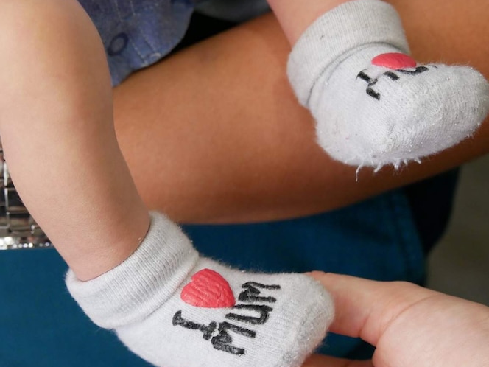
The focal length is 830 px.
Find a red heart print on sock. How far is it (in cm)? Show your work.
Location: (208, 290)
Opposite edges: (183, 287), (233, 295)
Apparent span = √((233 − 183)² + (295 − 287)²) = 51 px
Actual span ≈ 2.1 cm
Distance from the camera = focal length × actual span ÷ apparent span = 830 × 2.1 ÷ 51 = 34.2 cm
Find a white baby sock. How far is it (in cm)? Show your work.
Location: (380, 88)
Opposite edges: (294, 46), (470, 134)
Apparent span = √((470 − 294)² + (134 − 46)²) = 197 px
Actual span ≈ 8.4 cm
Distance from the camera = focal length × actual span ÷ apparent span = 830 × 8.4 ÷ 197 = 35.4 cm
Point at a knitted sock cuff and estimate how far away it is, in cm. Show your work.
Location: (138, 277)
Opposite edges: (86, 314), (188, 240)
Apparent span = √((188 − 86)² + (314 − 240)²) = 126 px
Actual span ≈ 5.2 cm
Distance from the camera = focal length × actual span ÷ apparent span = 830 × 5.2 ÷ 126 = 34.3 cm
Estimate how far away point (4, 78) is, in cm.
31.1
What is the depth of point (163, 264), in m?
0.344
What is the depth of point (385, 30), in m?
0.368
